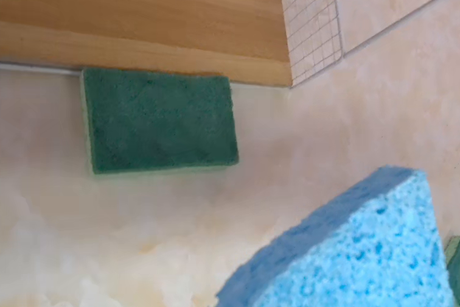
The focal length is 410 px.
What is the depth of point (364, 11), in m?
0.494
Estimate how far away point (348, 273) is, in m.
0.096
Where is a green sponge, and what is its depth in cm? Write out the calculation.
Location: (158, 117)
Edge pixels: (87, 121), (232, 112)
Apparent span = sqrt((232 - 87)**2 + (121 - 112)**2) = 145 px
Actual span ~ 11.1 cm
Distance from the camera = focal length * actual span / apparent span = 410 * 11.1 / 145 = 31.4 cm
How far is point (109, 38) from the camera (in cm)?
29.9
